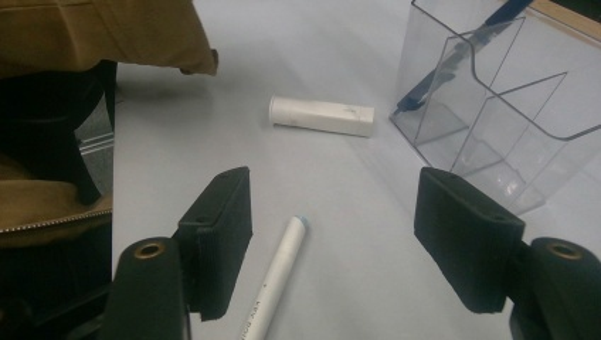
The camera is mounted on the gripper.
**Estimate the distance between the camera and the point at column 461, row 157. Use cm. Digits only.**
20.5

**What is the distance between the camera and the point at column 593, row 132 (cm)? Digits only.**
14.6

**Find out if the point at column 247, row 24 is farther than 19 cm from the camera
Write 1 for yes and 0 for no.**
1

**Tell which is farther away: the point at column 569, row 177 or the point at column 160, row 261.**
point at column 569, row 177

**Guess how far the point at column 163, row 149 is from the lens. Use cm. Digits only.**
27.0

**What's the depth to the point at column 583, row 41 (cm)? Digits only.**
17.0

